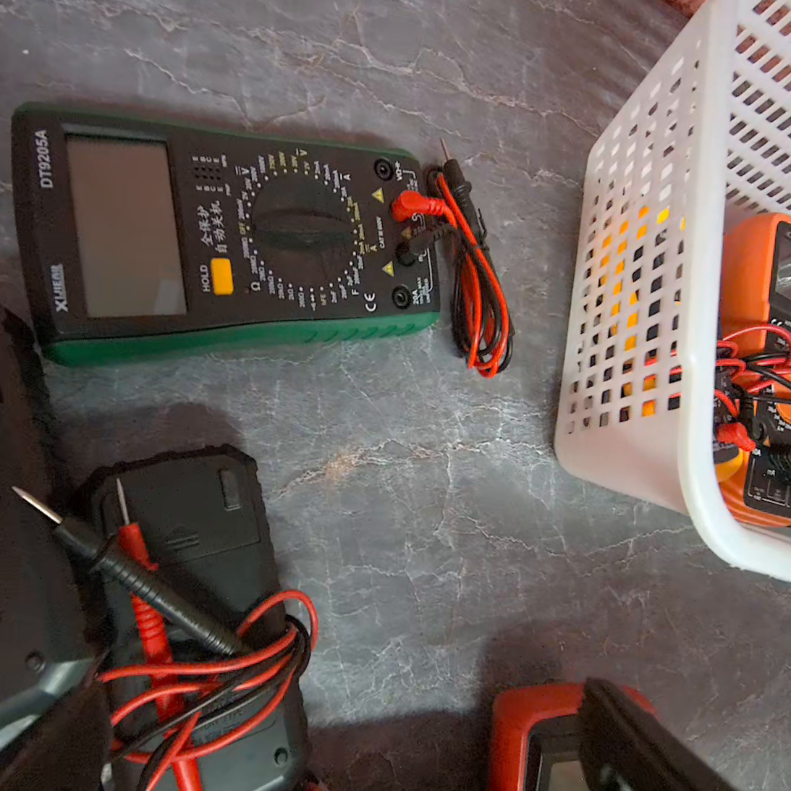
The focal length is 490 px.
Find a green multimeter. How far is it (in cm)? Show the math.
Location: (197, 239)
Edge pixels: (18, 238), (392, 201)
Size in the image = √((392 - 18)² + (238 - 201)²) = 376 px
Real size ≈ 14.8 cm
Depth = focal length × real size / size in the image = 490 × 14.8 / 376 = 19.3 cm
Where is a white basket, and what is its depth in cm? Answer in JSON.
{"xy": [790, 110], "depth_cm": 27.3}
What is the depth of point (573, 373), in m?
0.268
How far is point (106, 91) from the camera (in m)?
0.205
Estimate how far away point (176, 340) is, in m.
0.185
